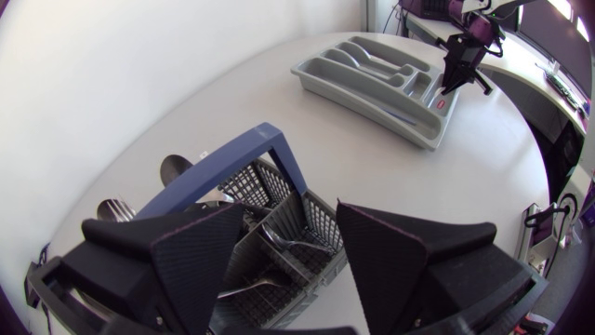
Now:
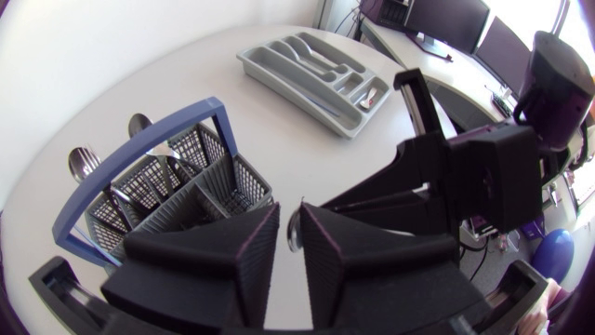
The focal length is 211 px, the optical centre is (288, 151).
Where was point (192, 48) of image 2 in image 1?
[241, 70]
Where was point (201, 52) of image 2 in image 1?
[251, 73]
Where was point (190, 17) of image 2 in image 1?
[231, 38]
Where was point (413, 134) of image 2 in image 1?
[490, 133]
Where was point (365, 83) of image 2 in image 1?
[434, 82]
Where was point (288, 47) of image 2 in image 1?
[345, 54]
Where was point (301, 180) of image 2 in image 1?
[386, 207]
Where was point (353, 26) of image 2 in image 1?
[399, 24]
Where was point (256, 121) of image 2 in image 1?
[325, 141]
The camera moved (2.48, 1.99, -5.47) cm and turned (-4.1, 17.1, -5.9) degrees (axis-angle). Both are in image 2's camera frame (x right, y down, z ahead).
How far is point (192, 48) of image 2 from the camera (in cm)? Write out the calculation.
Same point in image 1: (241, 70)
Lens distortion: too large to triangulate
Estimated depth ≈ 60.0 cm
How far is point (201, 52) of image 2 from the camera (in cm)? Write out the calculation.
Same point in image 1: (251, 73)
Lens distortion: too large to triangulate
Estimated depth ≈ 58.8 cm
